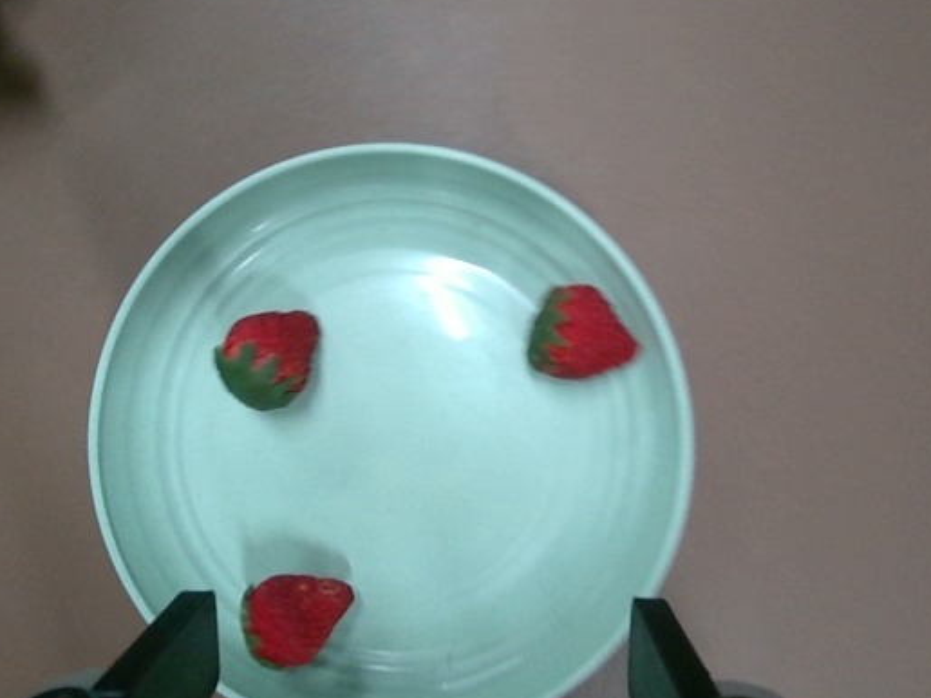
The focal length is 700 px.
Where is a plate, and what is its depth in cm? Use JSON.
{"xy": [496, 503], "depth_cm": 25.0}
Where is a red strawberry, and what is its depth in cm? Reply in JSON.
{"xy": [581, 340], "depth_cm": 22.8}
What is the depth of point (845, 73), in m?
0.248
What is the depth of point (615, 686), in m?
0.256
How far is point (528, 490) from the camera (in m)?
0.249
